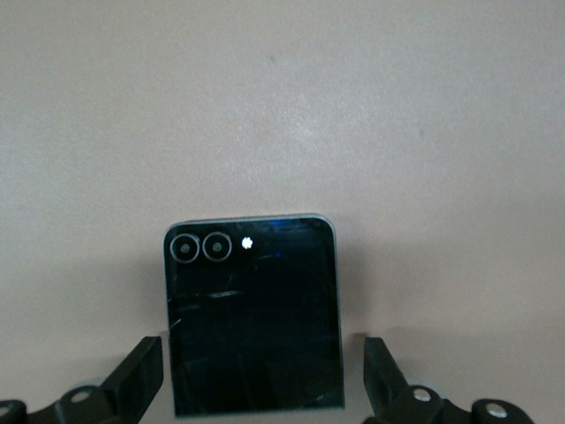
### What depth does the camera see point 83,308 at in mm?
154 mm

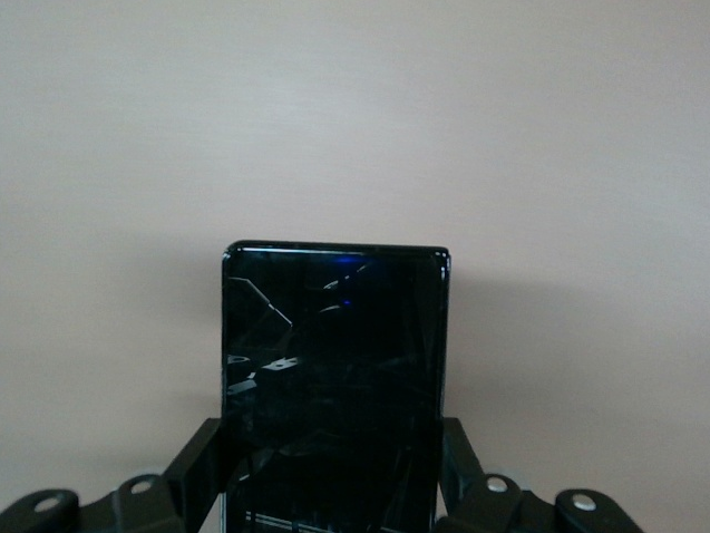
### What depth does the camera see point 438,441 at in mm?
140 mm

